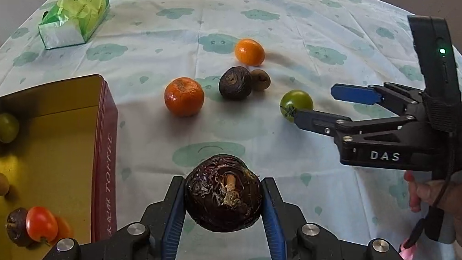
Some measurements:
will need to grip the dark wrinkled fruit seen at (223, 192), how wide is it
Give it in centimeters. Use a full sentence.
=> The real width of the dark wrinkled fruit seen at (223, 192) is roughly 3.5 centimeters.
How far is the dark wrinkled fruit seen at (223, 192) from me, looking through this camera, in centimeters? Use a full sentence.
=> The depth of the dark wrinkled fruit seen at (223, 192) is 10.1 centimeters.
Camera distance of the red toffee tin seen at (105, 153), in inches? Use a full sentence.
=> Along the camera's viewing axis, the red toffee tin seen at (105, 153) is 7.6 inches out.
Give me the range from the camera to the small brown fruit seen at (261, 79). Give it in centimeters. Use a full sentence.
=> The small brown fruit seen at (261, 79) sits 27.5 centimeters from the camera.
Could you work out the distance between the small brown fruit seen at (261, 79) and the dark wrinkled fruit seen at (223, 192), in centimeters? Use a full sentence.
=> The small brown fruit seen at (261, 79) and the dark wrinkled fruit seen at (223, 192) sit about 19.5 centimeters from each other.
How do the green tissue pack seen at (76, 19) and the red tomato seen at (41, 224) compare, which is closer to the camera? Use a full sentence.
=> Comparing the green tissue pack seen at (76, 19) with the red tomato seen at (41, 224), the nearer to the camera is the red tomato.
